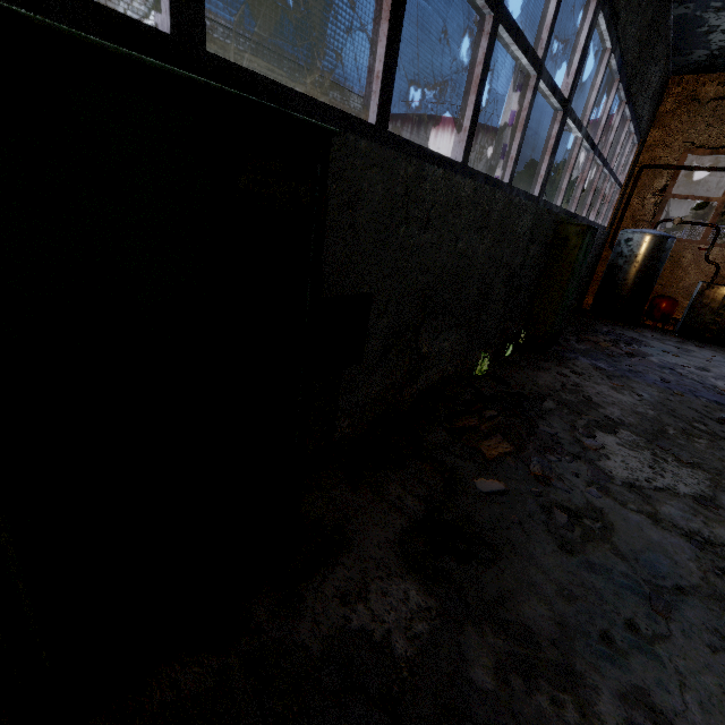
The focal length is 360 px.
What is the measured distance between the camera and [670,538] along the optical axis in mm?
3102

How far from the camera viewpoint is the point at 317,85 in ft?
92.2

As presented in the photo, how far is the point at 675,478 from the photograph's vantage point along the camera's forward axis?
3.95 metres

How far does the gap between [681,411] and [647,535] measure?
3680mm

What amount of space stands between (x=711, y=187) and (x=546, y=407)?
349ft

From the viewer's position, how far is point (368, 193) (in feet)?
8.14

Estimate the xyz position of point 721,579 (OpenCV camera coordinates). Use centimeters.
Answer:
(275, 166, 278)

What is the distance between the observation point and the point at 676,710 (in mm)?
1937

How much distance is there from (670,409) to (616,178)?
725 centimetres

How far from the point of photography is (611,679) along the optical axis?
203 centimetres

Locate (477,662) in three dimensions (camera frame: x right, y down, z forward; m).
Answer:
(0.64, 1.67, 2.02)

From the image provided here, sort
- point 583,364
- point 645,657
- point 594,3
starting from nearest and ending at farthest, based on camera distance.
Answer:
point 645,657
point 594,3
point 583,364

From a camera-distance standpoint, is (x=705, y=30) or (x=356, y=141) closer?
(x=356, y=141)

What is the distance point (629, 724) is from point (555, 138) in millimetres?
6046

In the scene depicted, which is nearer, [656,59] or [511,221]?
[511,221]

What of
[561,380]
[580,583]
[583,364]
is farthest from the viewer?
[583,364]

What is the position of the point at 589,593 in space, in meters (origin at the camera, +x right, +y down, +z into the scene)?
(1.57, 1.60, 2.51)

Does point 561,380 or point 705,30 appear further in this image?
point 705,30

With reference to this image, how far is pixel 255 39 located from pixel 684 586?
31785 millimetres

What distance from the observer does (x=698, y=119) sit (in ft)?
33.9

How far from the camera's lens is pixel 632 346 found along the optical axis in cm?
900

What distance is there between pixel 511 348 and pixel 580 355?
1997 mm

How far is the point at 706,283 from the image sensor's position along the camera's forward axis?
10250 mm
